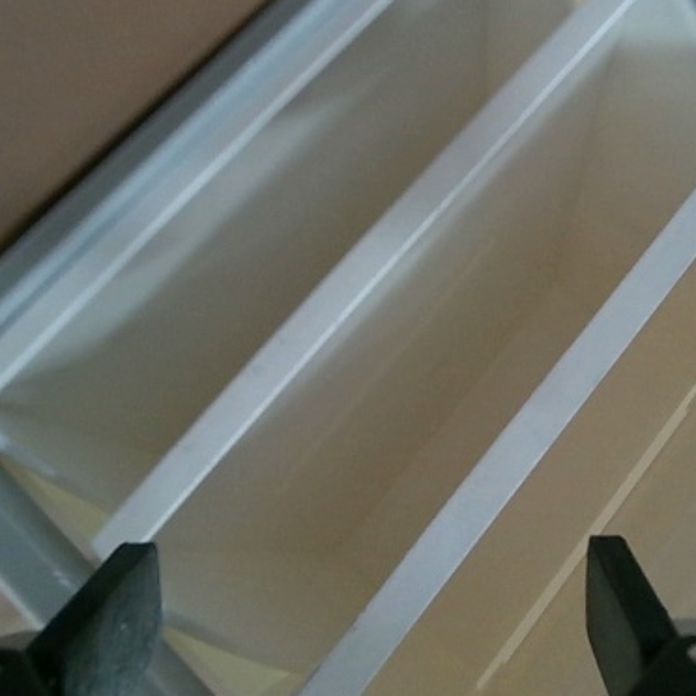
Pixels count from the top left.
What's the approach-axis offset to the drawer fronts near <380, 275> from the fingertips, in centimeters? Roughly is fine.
The approach depth from the fingertips to the drawer fronts near <380, 275> is about 4 cm.

